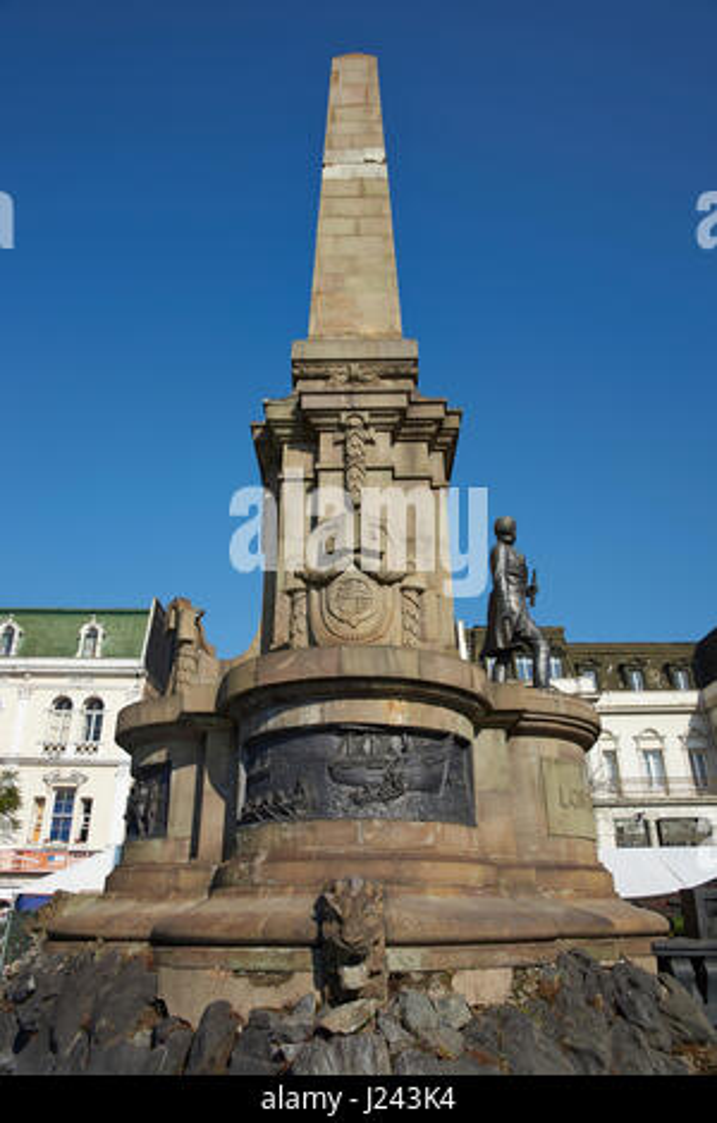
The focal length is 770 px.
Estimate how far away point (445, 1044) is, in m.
5.15
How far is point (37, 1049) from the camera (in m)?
5.46
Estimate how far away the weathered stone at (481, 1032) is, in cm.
534.6
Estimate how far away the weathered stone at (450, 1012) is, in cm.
560.5
